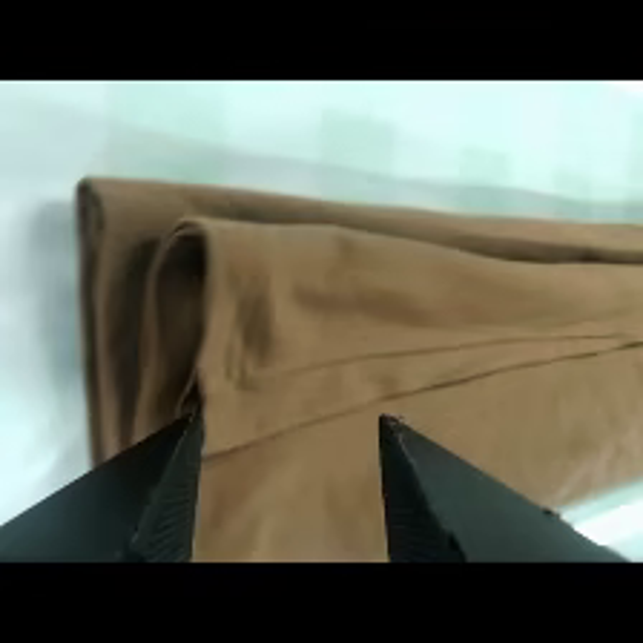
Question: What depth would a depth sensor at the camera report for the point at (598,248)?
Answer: Approximately 34.1 centimetres

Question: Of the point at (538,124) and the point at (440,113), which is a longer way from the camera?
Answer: The point at (538,124)

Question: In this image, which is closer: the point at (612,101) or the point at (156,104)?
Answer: The point at (156,104)

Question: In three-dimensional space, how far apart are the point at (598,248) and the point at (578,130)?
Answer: Approximately 6.8 centimetres

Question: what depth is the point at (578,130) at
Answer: Approximately 36.2 centimetres

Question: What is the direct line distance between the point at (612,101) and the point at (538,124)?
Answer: Approximately 7.8 centimetres

